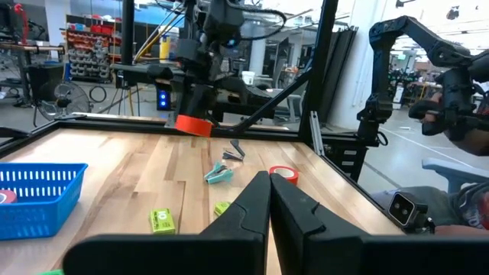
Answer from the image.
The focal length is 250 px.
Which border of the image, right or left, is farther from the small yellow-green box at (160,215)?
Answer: right
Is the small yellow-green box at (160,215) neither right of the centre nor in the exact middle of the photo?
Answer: yes
